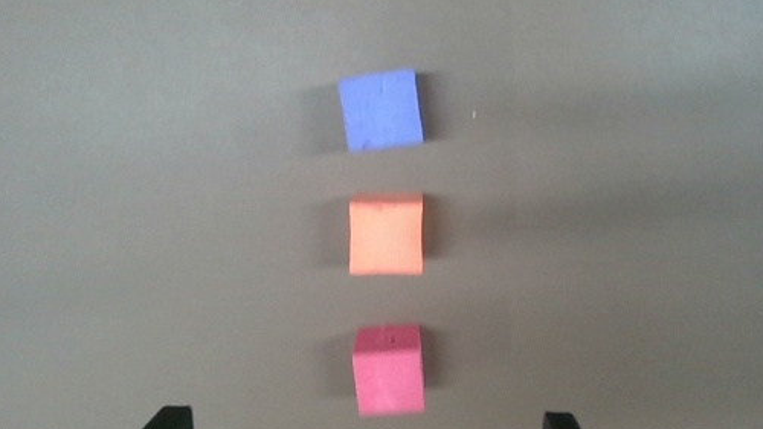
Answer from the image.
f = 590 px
- I need the width of the orange block near (385,235). Report lengths in cm. Format: JSON
- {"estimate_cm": 6.2}
- what is distance between the purple cube near (379,109) and the red-pink cube near (388,371)
Report lengths in cm. Format: JSON
- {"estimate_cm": 22.8}
- What's the depth to the purple cube near (379,109)? Report lengths in cm. Format: JSON
- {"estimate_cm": 47.5}
- Verify: width of the purple cube near (379,109) > 2.5 centimetres? Format: JSON
- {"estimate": true}
- The red-pink cube near (388,371) — how wide is it in reality? Report lengths in cm. Format: JSON
- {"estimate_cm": 6.2}
